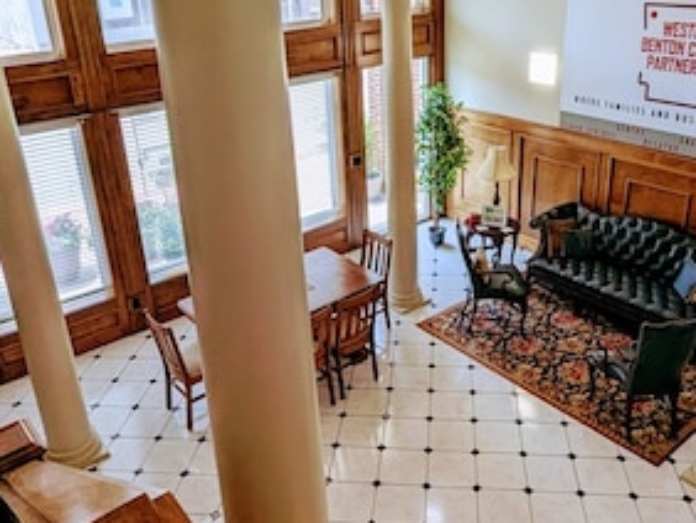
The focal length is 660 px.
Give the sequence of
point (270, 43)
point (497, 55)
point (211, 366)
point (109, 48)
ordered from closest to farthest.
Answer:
point (270, 43) → point (211, 366) → point (109, 48) → point (497, 55)

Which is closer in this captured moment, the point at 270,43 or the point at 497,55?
the point at 270,43

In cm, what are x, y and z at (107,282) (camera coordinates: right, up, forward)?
(-209, -15, 593)

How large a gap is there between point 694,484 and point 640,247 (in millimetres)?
2247

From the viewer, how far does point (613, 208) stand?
20.2 ft

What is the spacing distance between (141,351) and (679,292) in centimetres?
459

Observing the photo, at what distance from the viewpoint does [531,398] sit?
5.04 metres

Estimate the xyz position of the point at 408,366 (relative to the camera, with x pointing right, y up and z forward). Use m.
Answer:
(0.52, -0.83, 5.51)

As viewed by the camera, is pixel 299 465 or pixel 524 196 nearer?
pixel 299 465

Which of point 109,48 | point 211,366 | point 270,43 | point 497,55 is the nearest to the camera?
point 270,43

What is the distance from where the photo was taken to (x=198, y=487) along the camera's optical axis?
4488mm

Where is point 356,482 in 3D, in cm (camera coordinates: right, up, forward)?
(7, -140, 444)

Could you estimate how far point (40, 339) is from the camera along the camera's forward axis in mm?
4131

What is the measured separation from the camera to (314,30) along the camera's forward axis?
6186 mm

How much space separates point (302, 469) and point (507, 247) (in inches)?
234

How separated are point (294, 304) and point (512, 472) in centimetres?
330

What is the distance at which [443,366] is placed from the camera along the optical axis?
548 centimetres

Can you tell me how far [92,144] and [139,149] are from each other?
0.42 meters

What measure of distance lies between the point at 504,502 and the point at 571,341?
1.89m

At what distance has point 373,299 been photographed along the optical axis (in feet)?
16.8

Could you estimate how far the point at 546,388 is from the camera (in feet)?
16.8

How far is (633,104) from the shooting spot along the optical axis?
5.71 m

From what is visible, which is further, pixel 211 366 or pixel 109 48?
pixel 109 48
